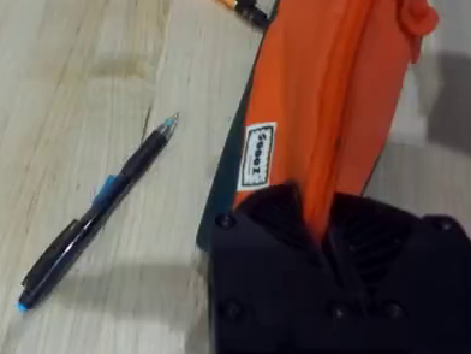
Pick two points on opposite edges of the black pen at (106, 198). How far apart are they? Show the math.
Real size: about 14.7 cm
Opposite edges: (18, 307), (176, 113)
Size in pixels = sqrt((176 - 18)^2 + (307 - 113)^2) = 250 px
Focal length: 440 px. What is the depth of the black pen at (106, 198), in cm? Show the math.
Distance = focal length * real size / size in pixels = 440 * 14.7 / 250 = 25.9 cm
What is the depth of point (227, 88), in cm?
29.6
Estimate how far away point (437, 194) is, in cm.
26.7
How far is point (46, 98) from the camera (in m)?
0.297
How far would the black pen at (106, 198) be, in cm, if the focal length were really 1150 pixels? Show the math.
Distance = focal length * real size / size in pixels = 1150 * 14.7 / 250 = 67.6 cm
